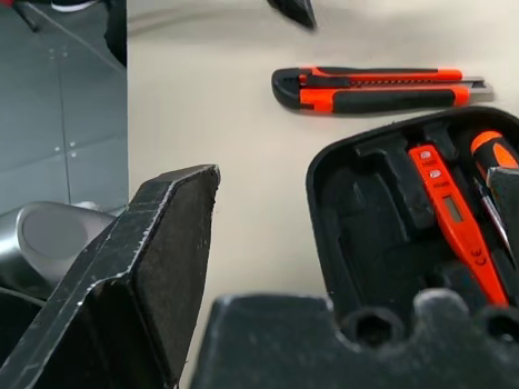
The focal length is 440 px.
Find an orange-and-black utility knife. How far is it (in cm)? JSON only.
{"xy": [327, 90], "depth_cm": 30.1}
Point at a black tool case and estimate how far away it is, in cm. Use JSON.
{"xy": [383, 251], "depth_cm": 24.0}
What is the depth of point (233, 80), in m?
0.327
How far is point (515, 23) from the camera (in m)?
0.355
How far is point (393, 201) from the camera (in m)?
0.255
